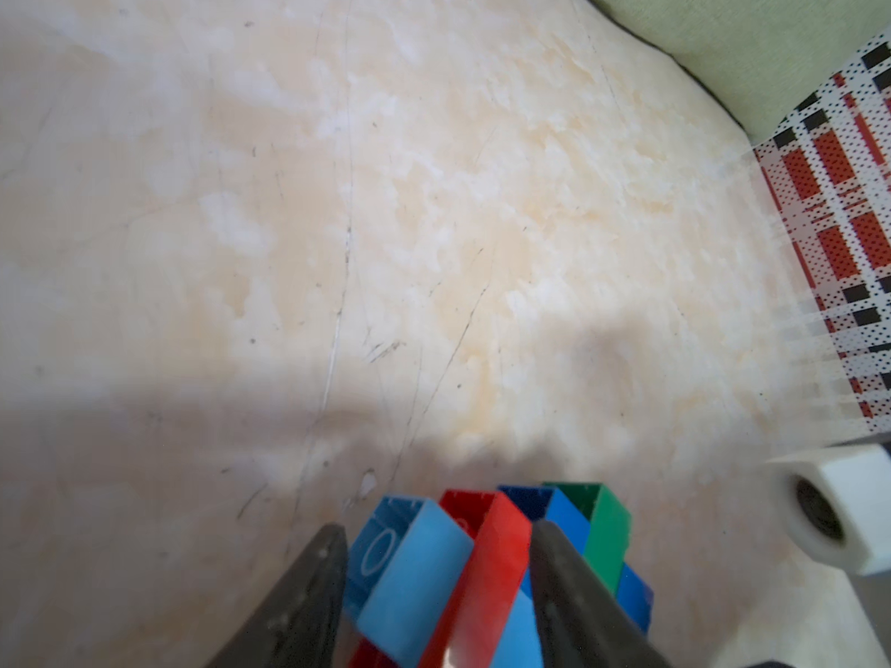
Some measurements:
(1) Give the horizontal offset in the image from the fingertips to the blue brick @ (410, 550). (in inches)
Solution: 0.3 in to the left
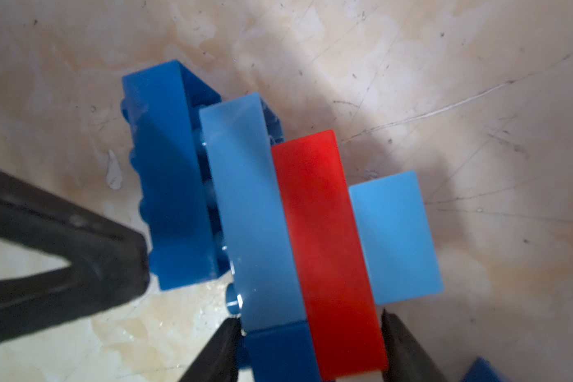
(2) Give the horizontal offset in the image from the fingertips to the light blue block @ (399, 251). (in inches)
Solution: 1.0 in to the right
